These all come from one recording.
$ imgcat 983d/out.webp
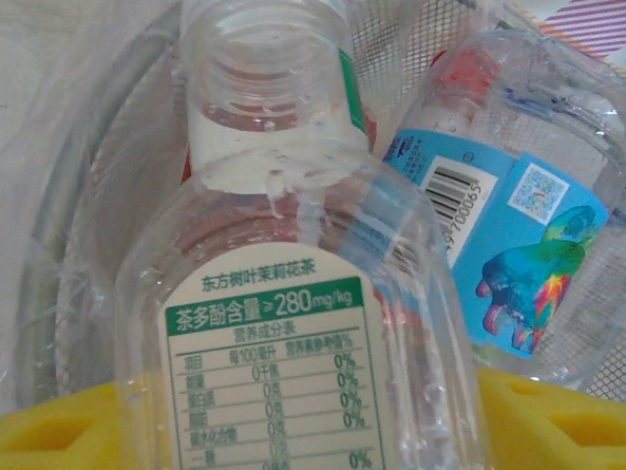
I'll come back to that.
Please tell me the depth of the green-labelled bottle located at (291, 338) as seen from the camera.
2.4 in
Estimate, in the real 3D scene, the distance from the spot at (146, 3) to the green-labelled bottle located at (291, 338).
4.3 in
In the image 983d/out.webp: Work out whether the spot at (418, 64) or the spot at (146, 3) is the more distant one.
the spot at (418, 64)
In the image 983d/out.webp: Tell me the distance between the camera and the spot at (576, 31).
15.3 in
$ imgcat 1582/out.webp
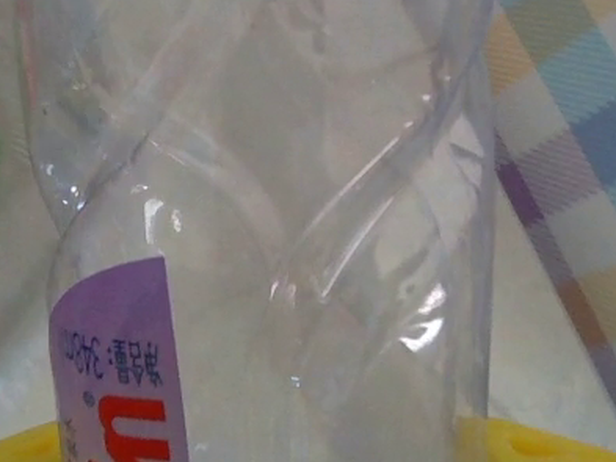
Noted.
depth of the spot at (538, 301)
28.7 in
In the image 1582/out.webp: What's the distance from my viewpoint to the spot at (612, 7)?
28.0 in
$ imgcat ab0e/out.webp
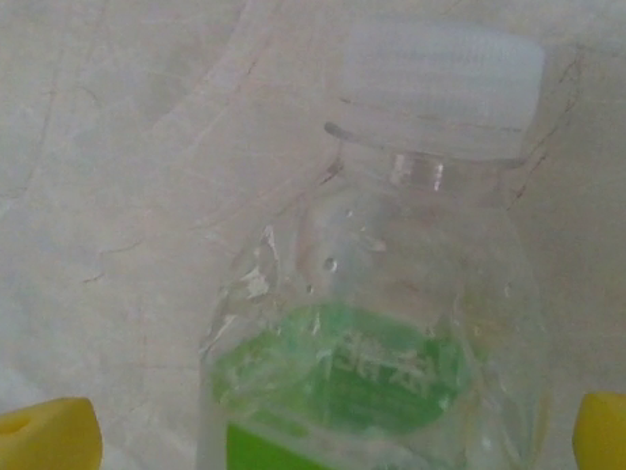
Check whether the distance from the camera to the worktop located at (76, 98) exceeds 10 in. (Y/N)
N
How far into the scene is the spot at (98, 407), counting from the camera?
7.4 in
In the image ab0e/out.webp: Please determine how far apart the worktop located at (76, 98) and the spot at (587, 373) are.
6.1 in
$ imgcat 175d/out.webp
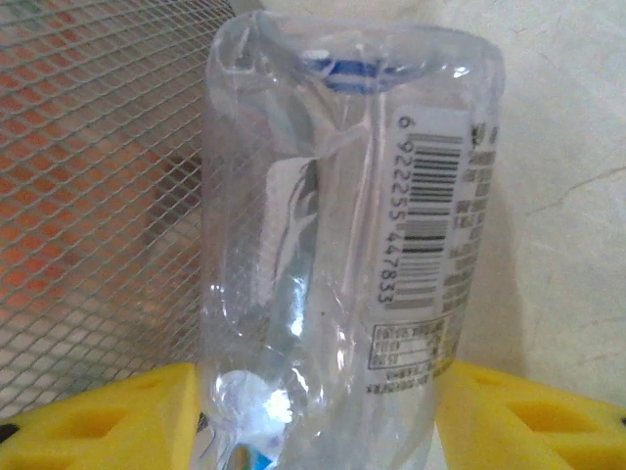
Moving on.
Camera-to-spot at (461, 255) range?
2.7 in
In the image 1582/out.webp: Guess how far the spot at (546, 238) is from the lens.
32.8 in
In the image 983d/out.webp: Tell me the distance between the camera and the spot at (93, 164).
4.2 in
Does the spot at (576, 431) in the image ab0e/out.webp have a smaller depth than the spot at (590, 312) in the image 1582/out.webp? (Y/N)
Y
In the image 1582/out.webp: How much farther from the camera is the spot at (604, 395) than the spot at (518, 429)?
25.4 in
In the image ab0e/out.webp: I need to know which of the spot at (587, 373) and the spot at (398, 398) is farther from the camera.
the spot at (587, 373)
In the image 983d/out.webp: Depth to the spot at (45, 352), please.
3.8 in
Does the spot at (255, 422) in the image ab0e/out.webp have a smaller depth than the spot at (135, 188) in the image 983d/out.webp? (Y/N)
Y
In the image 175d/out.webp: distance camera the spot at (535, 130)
3.2 in
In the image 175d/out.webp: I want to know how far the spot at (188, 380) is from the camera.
3.3 in
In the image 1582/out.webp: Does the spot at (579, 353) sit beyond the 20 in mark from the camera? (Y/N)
Y
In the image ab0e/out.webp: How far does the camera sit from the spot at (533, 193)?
4.4 in
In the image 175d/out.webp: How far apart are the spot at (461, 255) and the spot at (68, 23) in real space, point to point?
3.6 in
